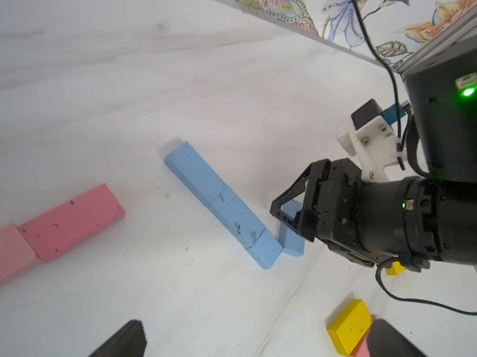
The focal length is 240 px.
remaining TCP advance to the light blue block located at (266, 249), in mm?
around 139 mm
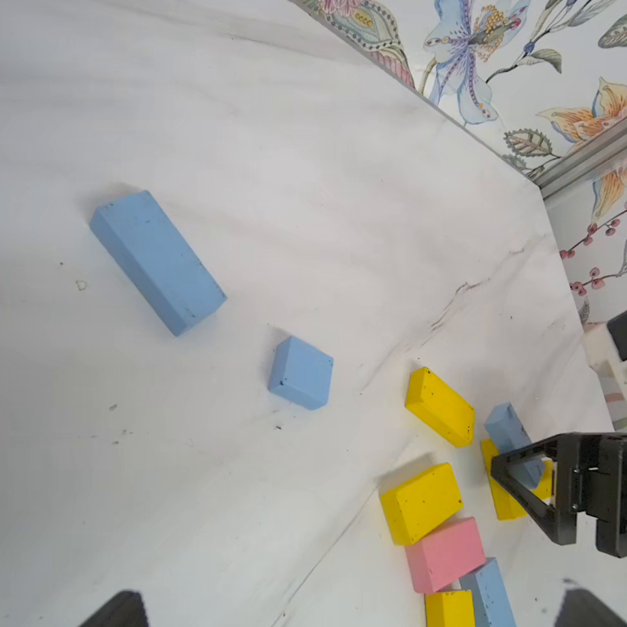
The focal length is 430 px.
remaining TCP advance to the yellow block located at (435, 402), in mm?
around 203 mm
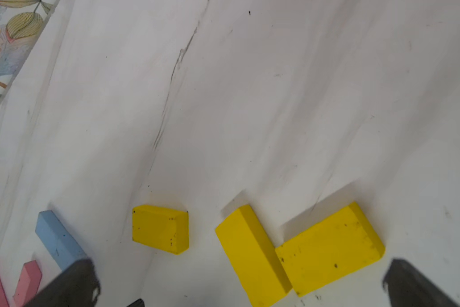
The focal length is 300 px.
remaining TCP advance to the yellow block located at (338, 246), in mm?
around 64 mm
